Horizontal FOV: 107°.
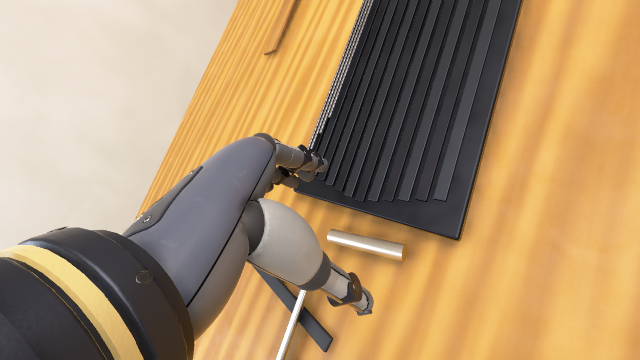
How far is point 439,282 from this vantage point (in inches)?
8.70

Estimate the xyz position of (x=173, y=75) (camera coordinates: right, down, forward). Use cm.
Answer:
(-98.4, -70.2, 160.5)

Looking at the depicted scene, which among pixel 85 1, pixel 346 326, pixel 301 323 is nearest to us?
pixel 346 326

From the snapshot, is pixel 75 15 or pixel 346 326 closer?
pixel 346 326

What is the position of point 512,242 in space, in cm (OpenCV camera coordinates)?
(16.1, 5.2, 20.0)

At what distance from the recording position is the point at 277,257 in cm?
10.0

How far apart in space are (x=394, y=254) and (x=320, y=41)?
417 mm

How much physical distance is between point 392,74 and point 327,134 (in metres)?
0.114

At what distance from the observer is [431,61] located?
0.281m

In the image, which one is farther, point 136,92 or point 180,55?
point 180,55

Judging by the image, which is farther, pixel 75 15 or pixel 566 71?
pixel 75 15

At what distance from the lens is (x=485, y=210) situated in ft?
0.716

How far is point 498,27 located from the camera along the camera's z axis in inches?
9.91

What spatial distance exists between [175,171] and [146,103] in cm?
119.4

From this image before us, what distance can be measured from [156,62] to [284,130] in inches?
63.16

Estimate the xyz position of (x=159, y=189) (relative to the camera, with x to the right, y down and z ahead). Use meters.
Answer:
(-0.471, 0.028, 0.701)

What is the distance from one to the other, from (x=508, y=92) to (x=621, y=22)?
0.092 m

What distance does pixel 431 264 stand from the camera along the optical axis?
22.9cm

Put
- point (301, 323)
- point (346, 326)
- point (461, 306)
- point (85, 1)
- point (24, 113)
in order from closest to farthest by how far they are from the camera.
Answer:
point (461, 306), point (346, 326), point (301, 323), point (24, 113), point (85, 1)

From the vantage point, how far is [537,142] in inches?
8.36

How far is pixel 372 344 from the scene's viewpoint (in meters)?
0.237

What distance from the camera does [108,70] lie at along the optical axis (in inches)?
53.89

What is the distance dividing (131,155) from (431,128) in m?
1.823
